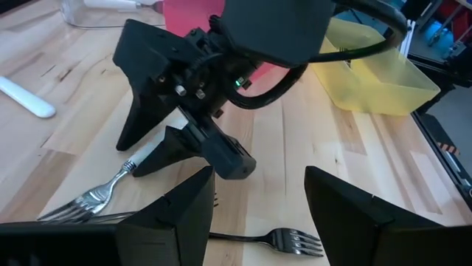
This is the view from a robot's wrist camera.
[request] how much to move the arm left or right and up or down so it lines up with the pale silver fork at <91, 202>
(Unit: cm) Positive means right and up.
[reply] -13.8, -7.0
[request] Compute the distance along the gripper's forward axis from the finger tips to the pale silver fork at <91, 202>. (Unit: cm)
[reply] 7.6
